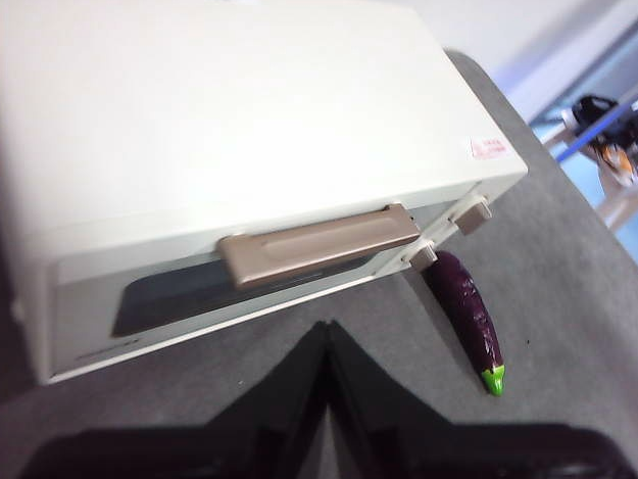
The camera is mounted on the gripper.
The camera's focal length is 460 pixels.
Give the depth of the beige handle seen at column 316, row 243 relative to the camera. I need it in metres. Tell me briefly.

Approximately 0.258 meters.

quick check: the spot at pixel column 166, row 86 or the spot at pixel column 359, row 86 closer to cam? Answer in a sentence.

It's the spot at pixel column 166, row 86.

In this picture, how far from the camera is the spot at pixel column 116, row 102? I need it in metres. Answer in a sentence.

It's 0.245 meters away.

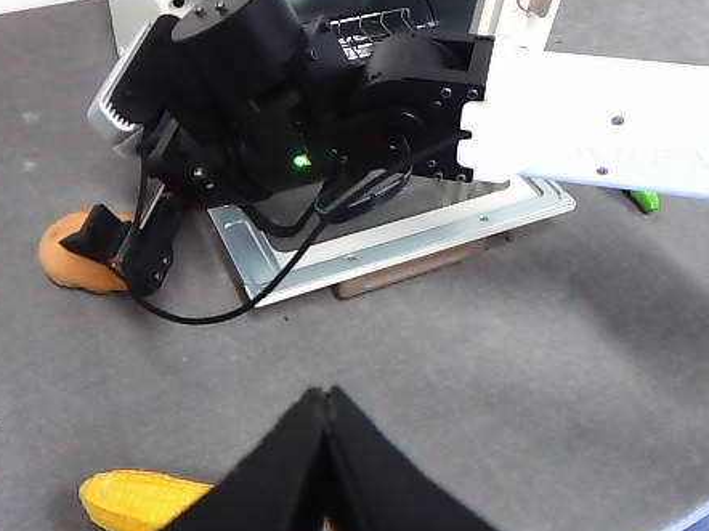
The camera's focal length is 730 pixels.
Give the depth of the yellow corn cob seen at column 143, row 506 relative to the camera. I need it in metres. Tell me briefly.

Approximately 0.423 meters.

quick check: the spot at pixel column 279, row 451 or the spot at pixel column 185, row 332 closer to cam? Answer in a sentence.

It's the spot at pixel column 279, row 451.

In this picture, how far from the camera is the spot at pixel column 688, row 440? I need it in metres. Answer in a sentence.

It's 0.530 meters away.

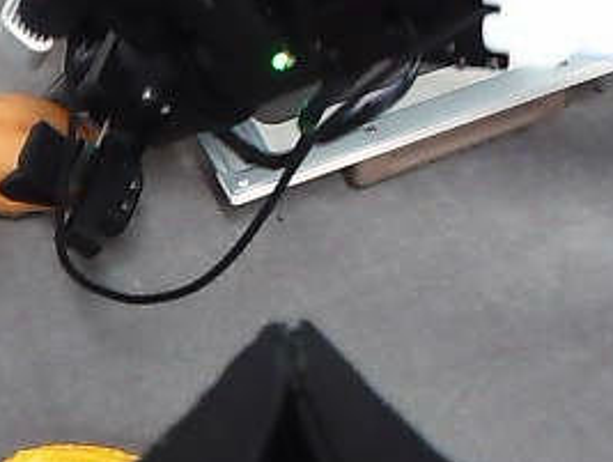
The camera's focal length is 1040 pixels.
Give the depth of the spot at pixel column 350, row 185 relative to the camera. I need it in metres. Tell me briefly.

Approximately 0.582 meters.

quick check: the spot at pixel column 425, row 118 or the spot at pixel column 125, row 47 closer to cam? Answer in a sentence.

It's the spot at pixel column 125, row 47.

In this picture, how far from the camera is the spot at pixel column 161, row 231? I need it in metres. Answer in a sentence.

It's 0.565 meters away.

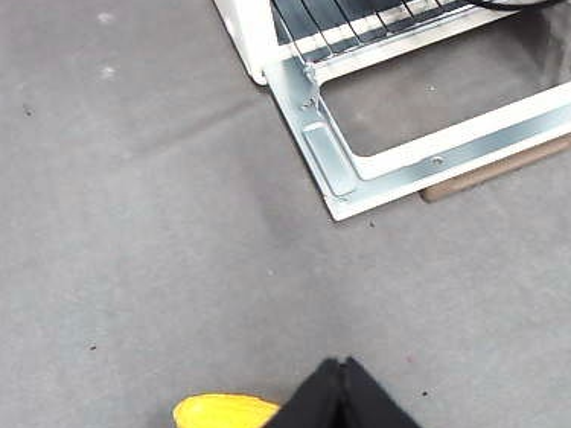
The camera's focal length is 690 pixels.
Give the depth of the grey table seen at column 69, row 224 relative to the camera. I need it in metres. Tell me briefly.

Approximately 0.559 meters.

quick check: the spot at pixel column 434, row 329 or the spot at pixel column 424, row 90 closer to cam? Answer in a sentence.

It's the spot at pixel column 434, row 329.

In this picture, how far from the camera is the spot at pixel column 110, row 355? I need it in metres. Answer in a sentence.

It's 0.492 meters away.

